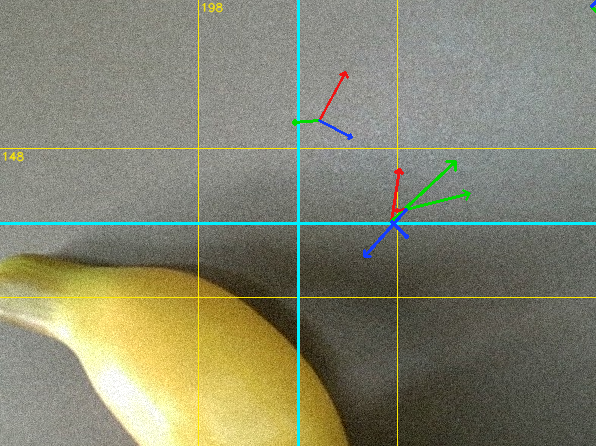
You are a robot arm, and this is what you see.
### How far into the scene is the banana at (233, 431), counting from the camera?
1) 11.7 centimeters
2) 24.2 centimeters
1) 11.7 centimeters

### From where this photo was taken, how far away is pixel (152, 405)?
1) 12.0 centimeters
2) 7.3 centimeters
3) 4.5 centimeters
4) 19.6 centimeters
1) 12.0 centimeters

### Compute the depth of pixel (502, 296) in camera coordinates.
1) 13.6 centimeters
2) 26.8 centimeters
1) 13.6 centimeters

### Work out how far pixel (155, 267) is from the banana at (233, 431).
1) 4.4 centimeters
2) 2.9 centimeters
1) 4.4 centimeters

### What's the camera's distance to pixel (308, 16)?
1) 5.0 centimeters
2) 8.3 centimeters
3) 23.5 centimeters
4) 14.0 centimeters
4) 14.0 centimeters

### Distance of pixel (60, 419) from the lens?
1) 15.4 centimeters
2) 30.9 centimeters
1) 15.4 centimeters

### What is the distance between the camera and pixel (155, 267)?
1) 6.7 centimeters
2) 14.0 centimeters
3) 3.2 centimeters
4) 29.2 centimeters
2) 14.0 centimeters

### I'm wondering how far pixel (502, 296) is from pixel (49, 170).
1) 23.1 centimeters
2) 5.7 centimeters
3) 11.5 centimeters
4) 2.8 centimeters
3) 11.5 centimeters

